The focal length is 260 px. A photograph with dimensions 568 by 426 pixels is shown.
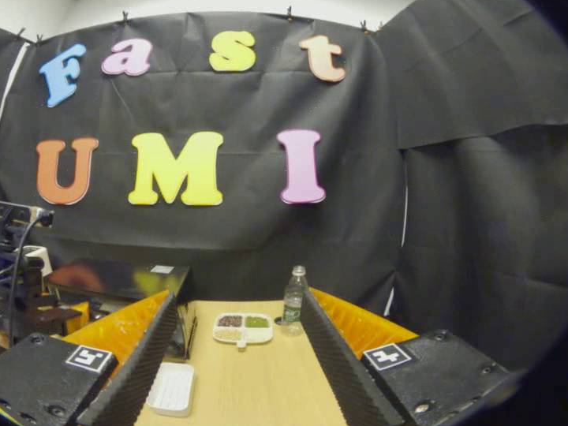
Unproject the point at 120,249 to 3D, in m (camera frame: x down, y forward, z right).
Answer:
(0.172, 0.804, -0.608)

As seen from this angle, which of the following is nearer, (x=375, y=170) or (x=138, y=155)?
(x=138, y=155)

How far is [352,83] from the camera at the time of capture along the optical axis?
0.936 m

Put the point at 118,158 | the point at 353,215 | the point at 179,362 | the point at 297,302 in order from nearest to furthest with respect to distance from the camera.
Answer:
the point at 179,362
the point at 297,302
the point at 118,158
the point at 353,215

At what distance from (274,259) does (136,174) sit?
2.080 ft

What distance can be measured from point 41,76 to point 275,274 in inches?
59.04

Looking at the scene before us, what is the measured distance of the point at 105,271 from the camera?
1.636ft

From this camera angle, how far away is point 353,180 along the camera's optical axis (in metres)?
0.982

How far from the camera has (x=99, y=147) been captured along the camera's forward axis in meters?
0.755

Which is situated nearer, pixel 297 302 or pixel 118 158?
pixel 297 302

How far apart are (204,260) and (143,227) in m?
0.268

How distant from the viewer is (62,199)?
2.400ft

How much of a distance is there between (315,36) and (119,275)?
1302 millimetres

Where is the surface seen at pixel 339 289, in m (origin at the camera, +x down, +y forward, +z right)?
(0.357, 1.002, 0.242)

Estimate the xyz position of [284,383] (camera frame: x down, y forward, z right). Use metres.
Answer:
(0.397, 0.413, 0.026)

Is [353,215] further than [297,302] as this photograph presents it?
Yes

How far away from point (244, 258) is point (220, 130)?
1.800 feet

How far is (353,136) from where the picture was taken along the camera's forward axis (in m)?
0.965

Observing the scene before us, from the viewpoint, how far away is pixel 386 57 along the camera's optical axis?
0.930 meters

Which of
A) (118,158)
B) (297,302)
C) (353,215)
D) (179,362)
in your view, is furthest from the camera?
(353,215)

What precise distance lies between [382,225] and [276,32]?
1060 mm

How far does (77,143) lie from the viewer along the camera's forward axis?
2.375 feet

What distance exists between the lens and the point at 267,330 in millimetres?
626
